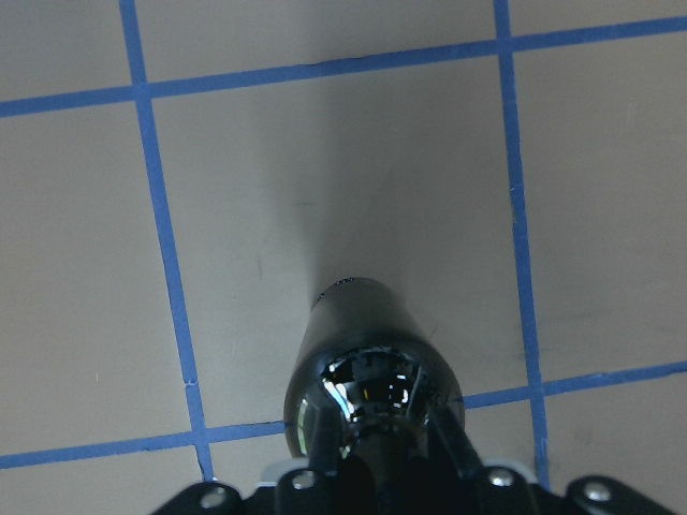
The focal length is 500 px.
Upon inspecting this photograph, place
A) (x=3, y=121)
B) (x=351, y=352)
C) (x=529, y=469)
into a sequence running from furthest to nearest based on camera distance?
(x=529, y=469) > (x=3, y=121) > (x=351, y=352)

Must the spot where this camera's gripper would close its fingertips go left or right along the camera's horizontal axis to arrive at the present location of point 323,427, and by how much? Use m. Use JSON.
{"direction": "left", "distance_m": 0.019}

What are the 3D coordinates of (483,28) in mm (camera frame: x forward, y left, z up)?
(325, -89, 150)

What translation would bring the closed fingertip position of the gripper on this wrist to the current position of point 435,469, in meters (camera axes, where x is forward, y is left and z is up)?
(-0.019, -0.013, -0.002)

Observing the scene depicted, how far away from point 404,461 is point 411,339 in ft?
0.20

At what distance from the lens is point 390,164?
33.3cm

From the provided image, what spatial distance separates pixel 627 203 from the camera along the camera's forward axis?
343 mm

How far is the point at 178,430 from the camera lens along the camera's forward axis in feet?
1.15

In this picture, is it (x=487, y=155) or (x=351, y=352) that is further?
(x=487, y=155)

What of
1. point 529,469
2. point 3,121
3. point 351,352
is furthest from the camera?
point 529,469

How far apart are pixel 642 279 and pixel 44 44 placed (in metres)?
0.43

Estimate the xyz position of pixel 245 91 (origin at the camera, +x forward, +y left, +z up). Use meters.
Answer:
(0.323, 0.067, 0.107)

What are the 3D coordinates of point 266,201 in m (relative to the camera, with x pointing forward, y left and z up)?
(0.333, 0.055, 0.037)

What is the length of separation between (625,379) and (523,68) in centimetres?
23.2

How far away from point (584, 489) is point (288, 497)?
0.06m

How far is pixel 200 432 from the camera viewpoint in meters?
0.35

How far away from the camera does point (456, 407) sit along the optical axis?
199mm

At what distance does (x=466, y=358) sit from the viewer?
35.2cm

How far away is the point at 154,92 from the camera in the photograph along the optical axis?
321 millimetres

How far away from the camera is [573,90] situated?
332 mm

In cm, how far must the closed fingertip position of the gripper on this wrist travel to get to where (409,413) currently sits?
1.9

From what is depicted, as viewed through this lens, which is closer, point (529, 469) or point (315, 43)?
point (315, 43)

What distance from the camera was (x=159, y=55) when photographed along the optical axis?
31.9 cm

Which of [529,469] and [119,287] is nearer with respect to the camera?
[119,287]

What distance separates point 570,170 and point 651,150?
0.188 ft

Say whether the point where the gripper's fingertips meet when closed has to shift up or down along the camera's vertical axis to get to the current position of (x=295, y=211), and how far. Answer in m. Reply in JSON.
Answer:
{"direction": "up", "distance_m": 0.089}

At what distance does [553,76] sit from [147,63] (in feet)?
0.87
